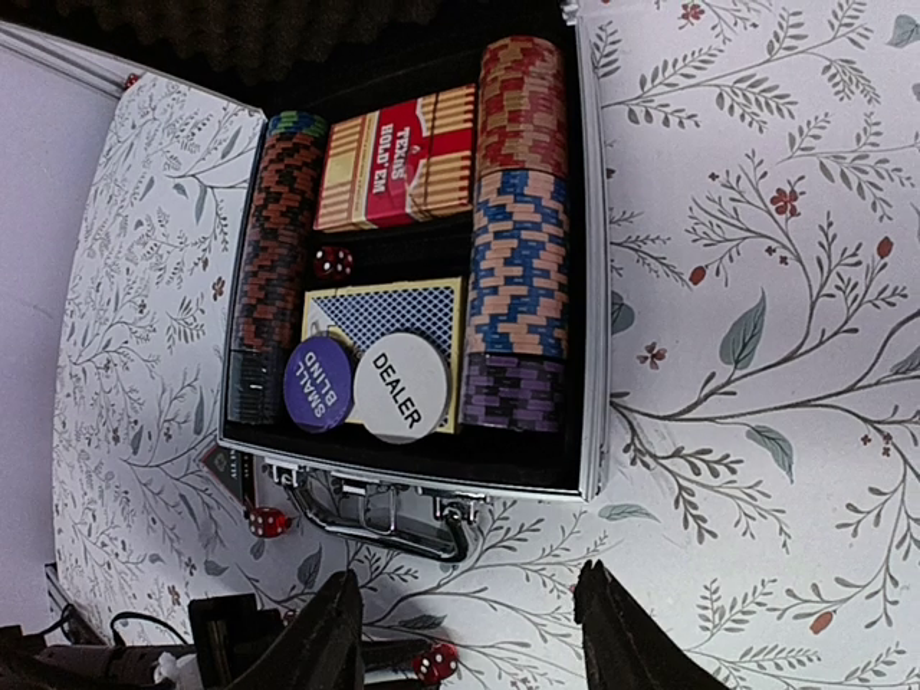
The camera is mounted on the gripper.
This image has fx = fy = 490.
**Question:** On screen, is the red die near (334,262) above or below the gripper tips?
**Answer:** above

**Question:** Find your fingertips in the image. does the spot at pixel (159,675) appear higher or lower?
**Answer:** lower

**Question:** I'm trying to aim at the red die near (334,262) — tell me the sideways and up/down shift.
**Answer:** left: 0.066m / up: 0.021m

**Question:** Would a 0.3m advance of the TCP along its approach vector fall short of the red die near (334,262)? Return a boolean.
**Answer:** false

